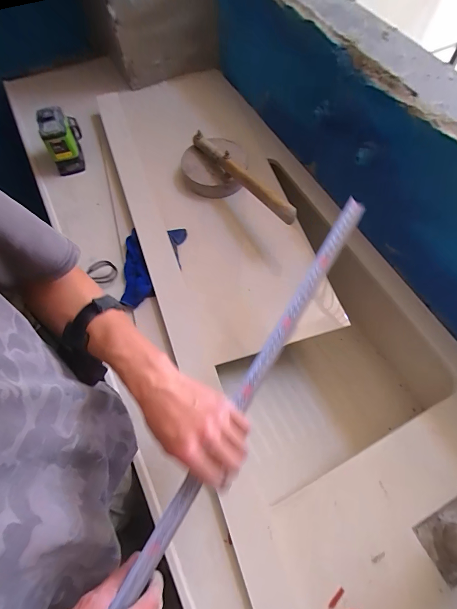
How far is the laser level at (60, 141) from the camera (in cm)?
81.7
